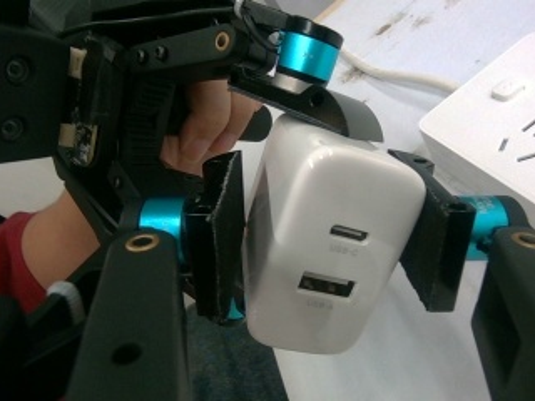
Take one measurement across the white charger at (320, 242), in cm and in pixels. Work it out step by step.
Actual size ≈ 5.8 cm
Edges: (285, 349), (355, 141)
Apparent size = √((355 - 285)² + (349 - 141)²) = 219 px
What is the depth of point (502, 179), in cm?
16.0
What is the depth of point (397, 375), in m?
0.165
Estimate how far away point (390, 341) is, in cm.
17.7
